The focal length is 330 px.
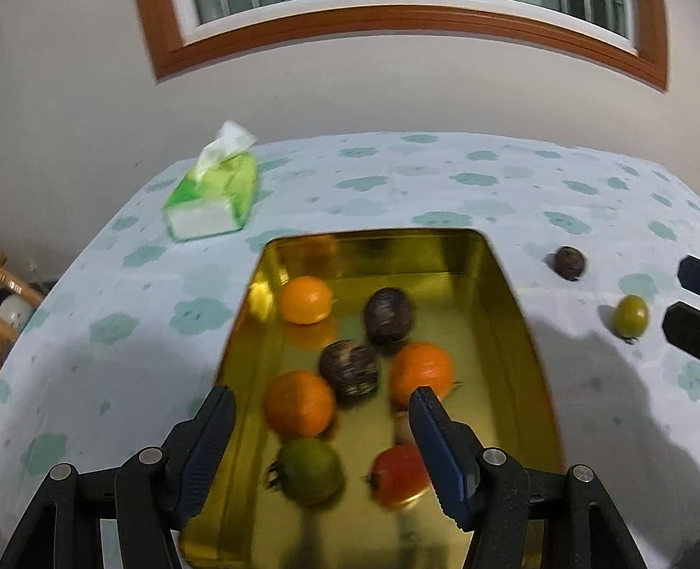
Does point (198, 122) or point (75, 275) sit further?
point (198, 122)

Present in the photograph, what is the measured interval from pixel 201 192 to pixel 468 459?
37.0cm

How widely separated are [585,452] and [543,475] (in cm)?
14.2

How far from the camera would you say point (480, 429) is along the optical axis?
0.581ft

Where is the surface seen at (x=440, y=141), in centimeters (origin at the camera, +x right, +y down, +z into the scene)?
(16.7, -25.7, 54.0)

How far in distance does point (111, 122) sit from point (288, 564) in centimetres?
116.8

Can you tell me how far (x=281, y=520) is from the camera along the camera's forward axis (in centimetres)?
14.5

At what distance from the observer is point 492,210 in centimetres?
35.8

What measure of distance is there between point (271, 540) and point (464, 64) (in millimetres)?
910

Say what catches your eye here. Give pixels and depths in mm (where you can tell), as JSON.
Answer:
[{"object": "gold tray", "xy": [496, 285], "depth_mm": 221}, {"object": "tissue pack", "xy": [213, 194], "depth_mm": 342}, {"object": "red fruit", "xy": [400, 477], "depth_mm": 139}, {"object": "small green fruit", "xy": [632, 315]}, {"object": "tablecloth", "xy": [373, 183], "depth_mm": 426}]

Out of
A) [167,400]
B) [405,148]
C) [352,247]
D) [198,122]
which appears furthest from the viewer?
[198,122]

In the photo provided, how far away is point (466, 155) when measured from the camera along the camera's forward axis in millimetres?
487

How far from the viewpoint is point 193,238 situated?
0.369 meters

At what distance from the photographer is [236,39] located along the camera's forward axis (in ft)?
2.032

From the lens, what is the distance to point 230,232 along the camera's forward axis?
0.370 metres

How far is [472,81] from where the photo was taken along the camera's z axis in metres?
0.667

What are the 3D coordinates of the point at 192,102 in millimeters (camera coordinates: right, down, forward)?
(-422, -515, 737)

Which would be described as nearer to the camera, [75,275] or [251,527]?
[251,527]
